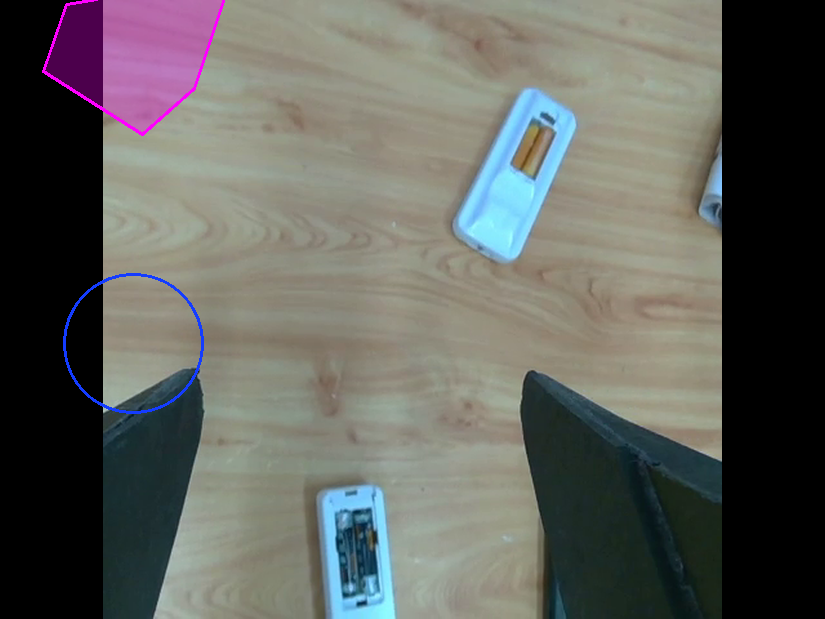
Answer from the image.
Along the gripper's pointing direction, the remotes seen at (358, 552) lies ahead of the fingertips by 0.4 in.
